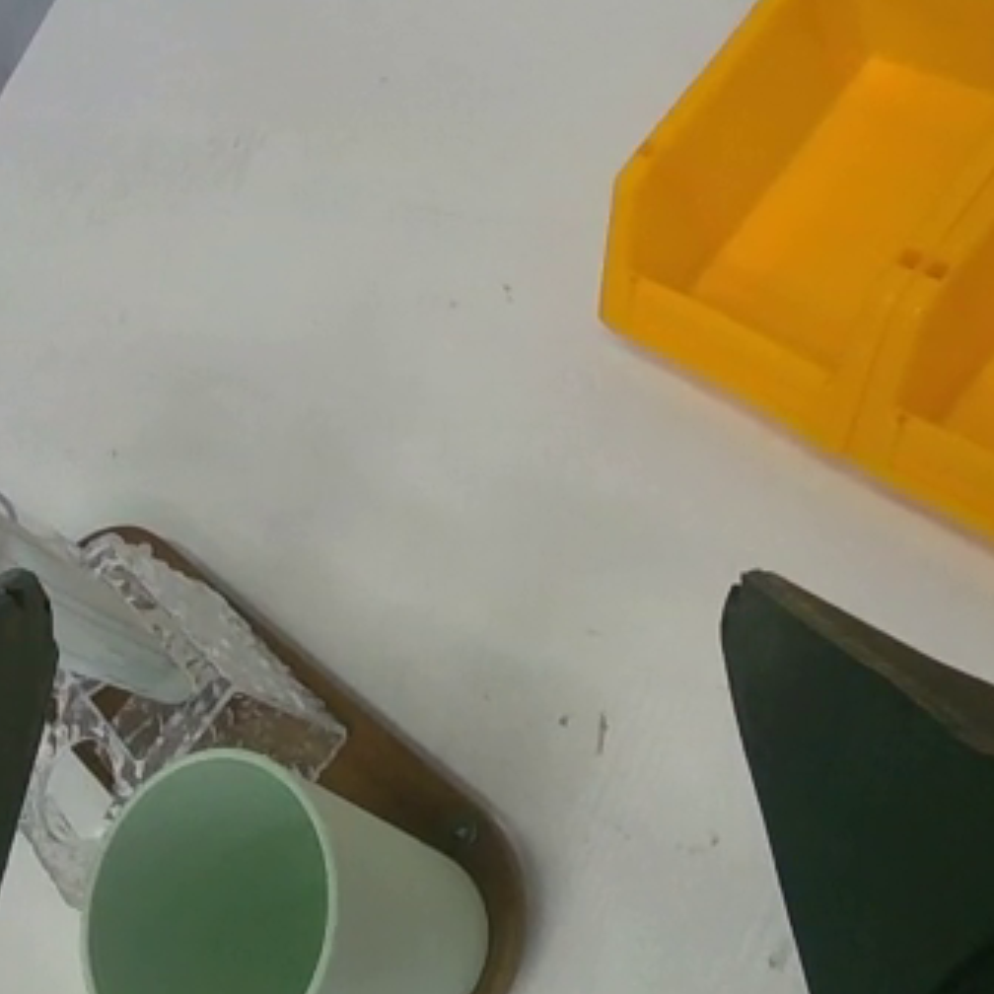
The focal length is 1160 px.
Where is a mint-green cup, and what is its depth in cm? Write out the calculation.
Pixel: (267, 927)
Endpoints: (84, 951), (442, 857)
Size in pixels = √((442 - 84)² + (951 - 857)²) = 370 px
Real size ≈ 11.7 cm
Distance = focal length × real size / size in pixels = 1160 × 11.7 / 370 = 36.7 cm
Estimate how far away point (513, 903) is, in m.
0.408
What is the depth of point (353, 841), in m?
0.321
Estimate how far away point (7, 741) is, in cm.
13.0
